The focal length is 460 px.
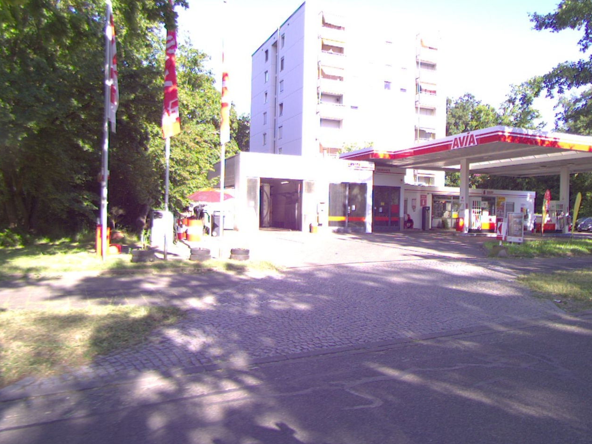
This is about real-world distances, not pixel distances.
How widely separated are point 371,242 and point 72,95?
42.4ft

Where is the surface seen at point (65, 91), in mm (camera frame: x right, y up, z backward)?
(-7826, 4266, -15823)

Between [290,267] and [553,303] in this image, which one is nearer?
[553,303]

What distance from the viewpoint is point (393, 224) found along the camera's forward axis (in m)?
33.0

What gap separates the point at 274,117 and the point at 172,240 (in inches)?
1710

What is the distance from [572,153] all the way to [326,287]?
2512cm

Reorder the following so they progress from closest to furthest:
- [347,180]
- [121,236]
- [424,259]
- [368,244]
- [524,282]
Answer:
1. [524,282]
2. [424,259]
3. [121,236]
4. [368,244]
5. [347,180]

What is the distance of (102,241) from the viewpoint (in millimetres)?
11631

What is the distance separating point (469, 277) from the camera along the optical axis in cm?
1139

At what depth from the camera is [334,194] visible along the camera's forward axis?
38.5 meters

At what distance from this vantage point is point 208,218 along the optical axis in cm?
1954

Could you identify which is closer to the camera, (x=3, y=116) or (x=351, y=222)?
(x=3, y=116)

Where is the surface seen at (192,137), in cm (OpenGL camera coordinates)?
(-488, 383, -2187)

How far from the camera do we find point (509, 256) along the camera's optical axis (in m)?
16.3

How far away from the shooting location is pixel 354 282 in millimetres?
10411

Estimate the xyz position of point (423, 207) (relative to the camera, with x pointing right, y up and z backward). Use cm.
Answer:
(965, 107, -3466)

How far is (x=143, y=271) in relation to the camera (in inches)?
426

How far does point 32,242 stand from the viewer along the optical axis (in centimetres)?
1644

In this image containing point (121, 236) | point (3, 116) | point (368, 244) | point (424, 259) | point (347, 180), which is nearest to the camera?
point (3, 116)

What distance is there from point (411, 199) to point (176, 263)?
85.3ft

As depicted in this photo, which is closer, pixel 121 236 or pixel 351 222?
pixel 121 236

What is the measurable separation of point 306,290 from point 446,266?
18.0 feet

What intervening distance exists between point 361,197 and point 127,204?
576 inches
